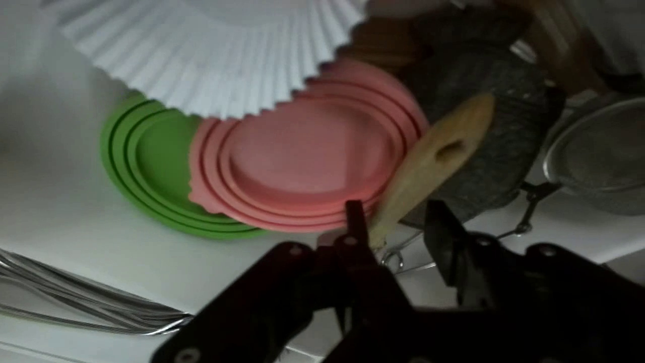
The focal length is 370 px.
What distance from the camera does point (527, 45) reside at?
131mm

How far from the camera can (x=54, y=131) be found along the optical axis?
0.159 meters

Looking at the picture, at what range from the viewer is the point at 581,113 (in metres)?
0.126

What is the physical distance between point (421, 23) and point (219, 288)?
0.168m

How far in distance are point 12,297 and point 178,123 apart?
0.594 feet

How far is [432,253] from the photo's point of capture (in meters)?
0.157

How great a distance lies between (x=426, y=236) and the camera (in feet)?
0.542

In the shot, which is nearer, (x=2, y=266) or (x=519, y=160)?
(x=519, y=160)

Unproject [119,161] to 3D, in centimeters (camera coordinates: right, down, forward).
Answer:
(-9.2, -1.0, 16.5)

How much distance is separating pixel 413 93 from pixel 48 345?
28.1cm

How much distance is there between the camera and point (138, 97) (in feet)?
0.474

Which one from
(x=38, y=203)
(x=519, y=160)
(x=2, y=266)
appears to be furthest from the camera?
(x=2, y=266)

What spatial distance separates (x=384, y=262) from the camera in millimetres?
212

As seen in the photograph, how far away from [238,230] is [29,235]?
0.092 metres

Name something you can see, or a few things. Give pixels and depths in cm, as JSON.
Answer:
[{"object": "green lid", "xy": [156, 166], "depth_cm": 17.2}, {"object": "light-wood handle", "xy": [428, 156], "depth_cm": 13.6}, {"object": "pink lid", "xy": [312, 150], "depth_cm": 15.2}]

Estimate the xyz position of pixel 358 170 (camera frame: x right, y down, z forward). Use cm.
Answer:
(1.4, -0.6, 16.1)

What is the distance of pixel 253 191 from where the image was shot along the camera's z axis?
0.161m

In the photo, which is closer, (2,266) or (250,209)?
(250,209)
